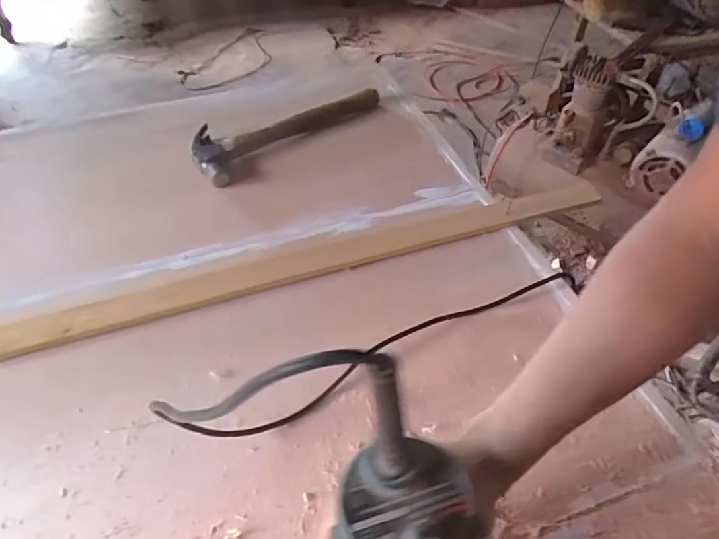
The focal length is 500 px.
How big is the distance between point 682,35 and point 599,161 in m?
0.35

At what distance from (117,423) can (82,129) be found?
0.58 m

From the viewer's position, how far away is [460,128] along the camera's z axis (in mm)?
2025

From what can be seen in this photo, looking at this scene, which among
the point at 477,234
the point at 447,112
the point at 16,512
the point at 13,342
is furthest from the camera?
the point at 447,112

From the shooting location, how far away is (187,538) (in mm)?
413

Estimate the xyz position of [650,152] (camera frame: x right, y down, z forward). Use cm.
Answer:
(67.5, -27.2, 116.3)

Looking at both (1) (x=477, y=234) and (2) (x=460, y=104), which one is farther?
(2) (x=460, y=104)

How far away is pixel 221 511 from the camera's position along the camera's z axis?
42.9 centimetres

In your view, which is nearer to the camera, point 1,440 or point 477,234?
point 1,440

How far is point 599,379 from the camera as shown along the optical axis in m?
0.35

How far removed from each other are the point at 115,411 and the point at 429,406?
0.31 metres

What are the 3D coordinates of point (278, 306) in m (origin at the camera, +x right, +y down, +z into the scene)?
(-0.092, 0.043, 0.572)

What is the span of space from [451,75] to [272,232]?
192.9 cm

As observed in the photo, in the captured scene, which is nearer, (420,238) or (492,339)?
(492,339)

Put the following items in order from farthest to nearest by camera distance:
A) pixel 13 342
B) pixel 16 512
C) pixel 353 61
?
pixel 353 61, pixel 13 342, pixel 16 512

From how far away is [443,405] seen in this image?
49.5 centimetres

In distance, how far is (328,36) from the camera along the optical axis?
267.7cm

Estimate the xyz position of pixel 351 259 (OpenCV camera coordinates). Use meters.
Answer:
(-0.009, -0.013, 0.616)

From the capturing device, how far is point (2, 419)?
0.49m

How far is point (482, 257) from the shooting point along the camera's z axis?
62.5cm

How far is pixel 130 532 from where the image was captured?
41.7cm

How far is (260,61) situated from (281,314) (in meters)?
2.40

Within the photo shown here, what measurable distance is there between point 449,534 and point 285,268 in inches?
16.50
